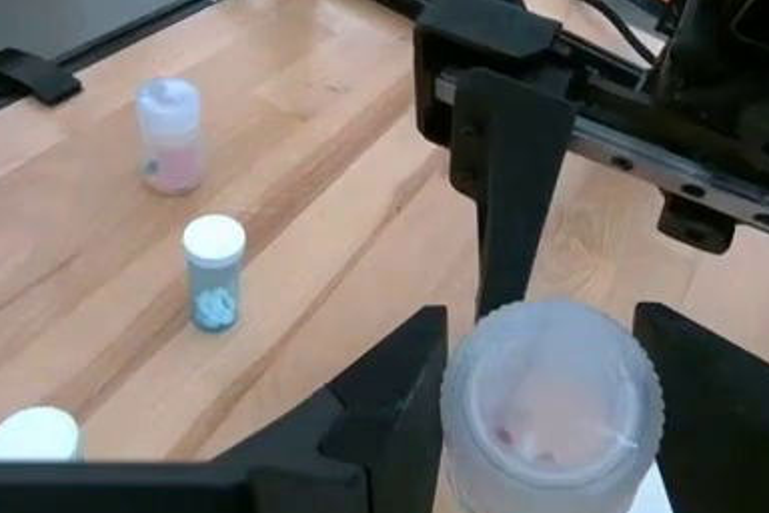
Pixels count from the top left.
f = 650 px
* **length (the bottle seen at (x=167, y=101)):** 2.6 inches.
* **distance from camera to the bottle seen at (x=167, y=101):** 13.3 inches.
